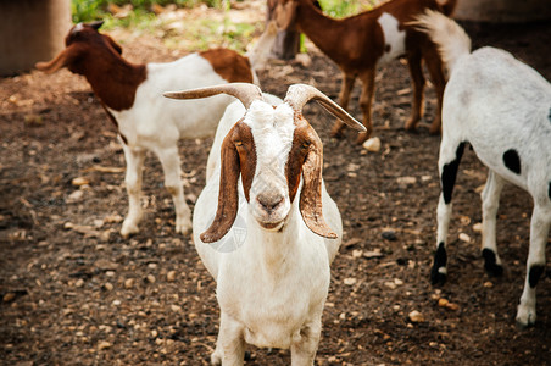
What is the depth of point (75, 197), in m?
6.023
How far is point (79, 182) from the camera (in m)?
6.219
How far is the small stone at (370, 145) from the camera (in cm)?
666.0
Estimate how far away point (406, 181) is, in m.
6.113
